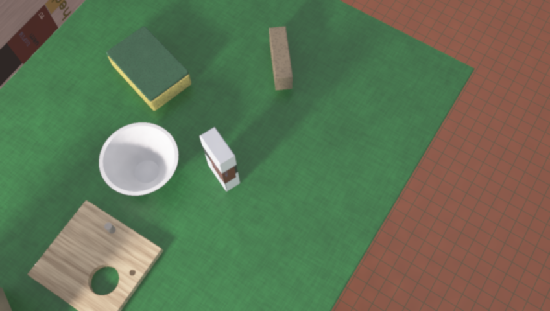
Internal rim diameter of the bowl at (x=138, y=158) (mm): 83
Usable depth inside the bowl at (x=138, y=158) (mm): 43
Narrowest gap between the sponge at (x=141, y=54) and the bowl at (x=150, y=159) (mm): 44
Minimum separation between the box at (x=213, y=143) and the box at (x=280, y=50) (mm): 118
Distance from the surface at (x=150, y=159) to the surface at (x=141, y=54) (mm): 141
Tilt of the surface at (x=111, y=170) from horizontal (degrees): 60
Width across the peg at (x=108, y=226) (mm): 9
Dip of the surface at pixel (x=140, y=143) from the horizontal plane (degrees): 58
